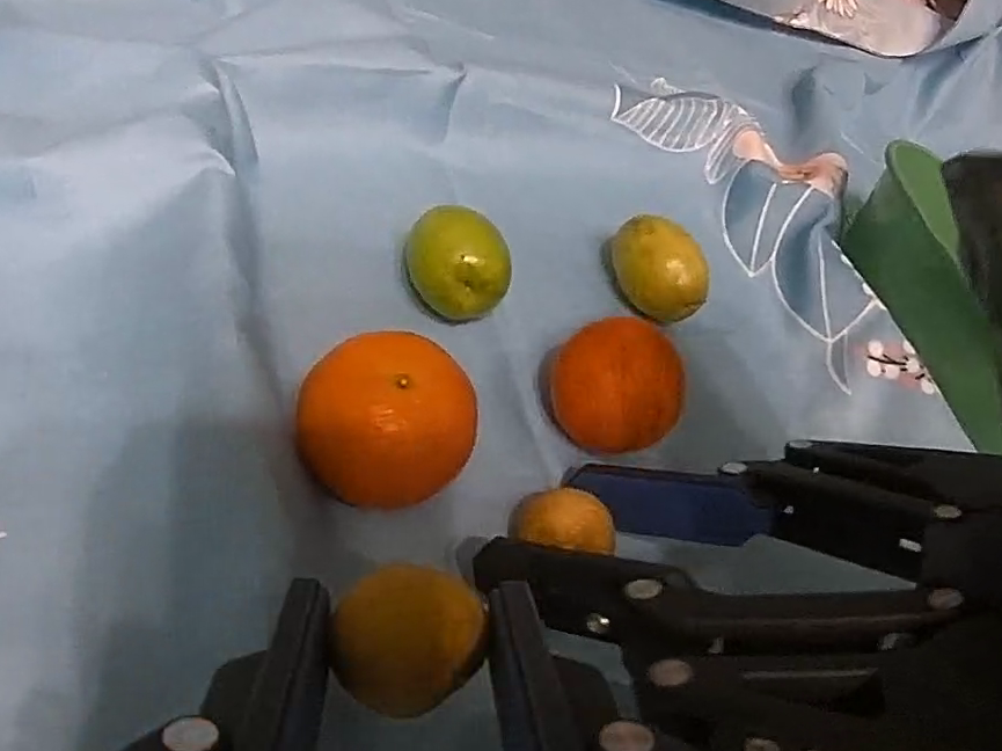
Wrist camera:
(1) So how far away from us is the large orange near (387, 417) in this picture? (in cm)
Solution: 16.3
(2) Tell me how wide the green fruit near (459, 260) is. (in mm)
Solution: 38
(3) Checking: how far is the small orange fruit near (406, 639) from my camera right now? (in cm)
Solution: 10.7
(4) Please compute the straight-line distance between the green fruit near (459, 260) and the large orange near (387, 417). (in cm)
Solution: 7.5
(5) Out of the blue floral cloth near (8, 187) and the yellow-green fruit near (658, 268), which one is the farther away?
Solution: yellow-green fruit
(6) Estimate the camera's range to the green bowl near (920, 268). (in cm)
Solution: 25.0
